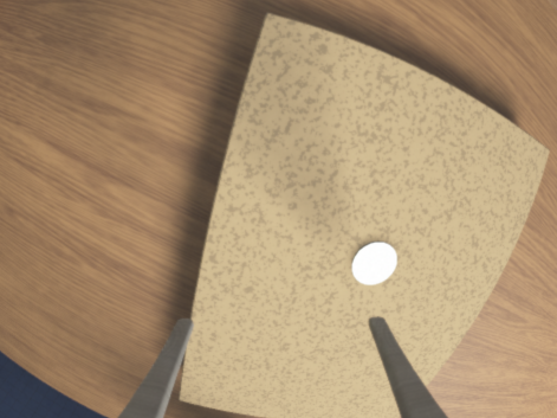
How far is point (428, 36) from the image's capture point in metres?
0.134

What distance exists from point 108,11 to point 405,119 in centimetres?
17.4

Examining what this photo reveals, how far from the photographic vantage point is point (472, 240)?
0.469 ft

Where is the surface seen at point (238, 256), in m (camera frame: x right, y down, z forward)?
(-0.019, 0.023, 0.140)

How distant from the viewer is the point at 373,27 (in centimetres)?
13.4

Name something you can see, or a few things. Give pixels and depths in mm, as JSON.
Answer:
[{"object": "box", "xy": [330, 193], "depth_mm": 132}, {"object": "coin", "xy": [374, 262], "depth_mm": 141}]

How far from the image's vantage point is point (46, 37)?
124mm

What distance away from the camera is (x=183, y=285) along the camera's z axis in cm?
17.9

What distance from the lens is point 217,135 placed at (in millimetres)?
151

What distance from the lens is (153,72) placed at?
13.8 centimetres

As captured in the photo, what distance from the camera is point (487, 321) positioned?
0.204 metres

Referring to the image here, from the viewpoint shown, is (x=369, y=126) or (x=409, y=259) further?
(x=409, y=259)

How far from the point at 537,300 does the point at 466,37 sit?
25.4 centimetres

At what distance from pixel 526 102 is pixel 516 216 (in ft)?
0.280

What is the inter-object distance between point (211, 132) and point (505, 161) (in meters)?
0.165

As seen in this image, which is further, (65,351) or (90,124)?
(65,351)

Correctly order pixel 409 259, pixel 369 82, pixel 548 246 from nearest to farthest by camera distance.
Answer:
pixel 369 82, pixel 409 259, pixel 548 246

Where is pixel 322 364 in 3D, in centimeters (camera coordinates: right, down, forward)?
(2.8, 9.8, 16.6)
